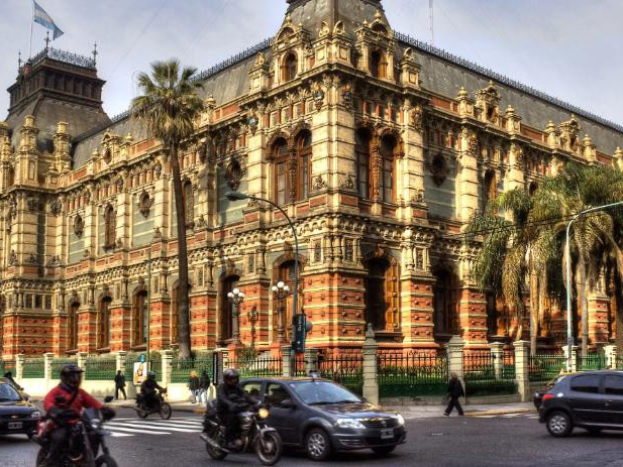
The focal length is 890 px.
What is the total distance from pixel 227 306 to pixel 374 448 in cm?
2954

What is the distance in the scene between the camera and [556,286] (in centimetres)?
4269

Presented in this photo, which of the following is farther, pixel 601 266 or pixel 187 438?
pixel 601 266

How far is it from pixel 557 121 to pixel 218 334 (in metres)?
27.6

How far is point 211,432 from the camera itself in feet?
55.8

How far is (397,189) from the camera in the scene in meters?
42.6

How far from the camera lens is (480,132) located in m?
48.6

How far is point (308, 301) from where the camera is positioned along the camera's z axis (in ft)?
128

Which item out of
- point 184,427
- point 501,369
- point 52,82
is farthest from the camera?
point 52,82

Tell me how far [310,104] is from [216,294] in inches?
459

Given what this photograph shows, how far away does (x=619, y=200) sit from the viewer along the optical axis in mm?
39852

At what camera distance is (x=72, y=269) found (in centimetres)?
6043

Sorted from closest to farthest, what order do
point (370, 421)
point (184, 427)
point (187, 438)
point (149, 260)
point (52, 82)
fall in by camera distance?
point (370, 421), point (187, 438), point (184, 427), point (149, 260), point (52, 82)

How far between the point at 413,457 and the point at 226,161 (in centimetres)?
3154

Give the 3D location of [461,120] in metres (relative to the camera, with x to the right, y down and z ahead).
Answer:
(7.97, -5.99, 47.09)

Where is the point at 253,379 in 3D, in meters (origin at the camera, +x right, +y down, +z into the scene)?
(-1.22, 3.11, 18.78)

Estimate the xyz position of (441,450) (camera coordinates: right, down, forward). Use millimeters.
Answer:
(2683, 4475, 18302)

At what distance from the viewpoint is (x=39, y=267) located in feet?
204

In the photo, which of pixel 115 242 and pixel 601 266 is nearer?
pixel 601 266

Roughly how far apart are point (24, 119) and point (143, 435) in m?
50.3

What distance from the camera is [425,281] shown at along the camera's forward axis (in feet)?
137

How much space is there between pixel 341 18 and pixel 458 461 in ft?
101

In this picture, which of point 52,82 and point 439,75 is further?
point 52,82
